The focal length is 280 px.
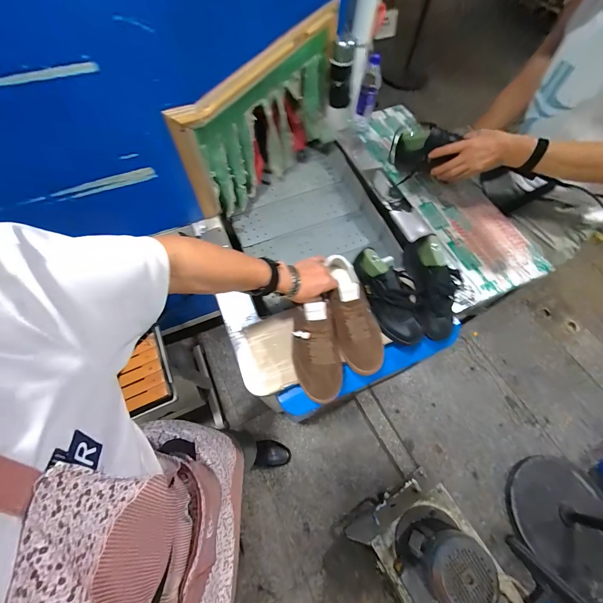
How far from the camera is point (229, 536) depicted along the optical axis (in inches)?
23.13

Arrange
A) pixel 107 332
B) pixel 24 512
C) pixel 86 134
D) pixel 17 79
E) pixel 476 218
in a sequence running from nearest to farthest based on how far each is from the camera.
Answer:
pixel 24 512
pixel 107 332
pixel 17 79
pixel 86 134
pixel 476 218

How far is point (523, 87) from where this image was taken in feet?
2.865

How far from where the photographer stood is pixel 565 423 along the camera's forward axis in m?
1.261

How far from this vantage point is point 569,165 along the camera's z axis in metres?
0.621

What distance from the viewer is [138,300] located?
1.009ft

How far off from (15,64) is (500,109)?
123.1cm

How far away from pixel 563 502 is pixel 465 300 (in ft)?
3.696

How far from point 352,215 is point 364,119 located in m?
0.407

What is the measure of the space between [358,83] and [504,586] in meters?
1.571

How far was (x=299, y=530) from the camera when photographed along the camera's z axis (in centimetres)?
109.5

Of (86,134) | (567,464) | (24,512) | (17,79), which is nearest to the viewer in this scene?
(24,512)

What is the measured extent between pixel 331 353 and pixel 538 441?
1.282 meters

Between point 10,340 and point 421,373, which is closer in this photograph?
point 10,340

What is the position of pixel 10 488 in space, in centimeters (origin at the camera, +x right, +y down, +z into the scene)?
(-17.4, 11.2, 17.0)

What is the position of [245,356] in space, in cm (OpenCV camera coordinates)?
(-12.3, 11.9, 62.1)

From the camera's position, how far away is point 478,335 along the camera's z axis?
1.424 metres

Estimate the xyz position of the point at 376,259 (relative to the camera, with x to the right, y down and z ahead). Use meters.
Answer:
(0.164, -0.091, 0.621)

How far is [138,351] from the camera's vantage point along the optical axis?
73.9 cm

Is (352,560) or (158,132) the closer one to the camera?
(158,132)

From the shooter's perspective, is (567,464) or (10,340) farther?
(567,464)

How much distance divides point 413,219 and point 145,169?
0.662 m

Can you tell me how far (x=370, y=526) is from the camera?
1086mm
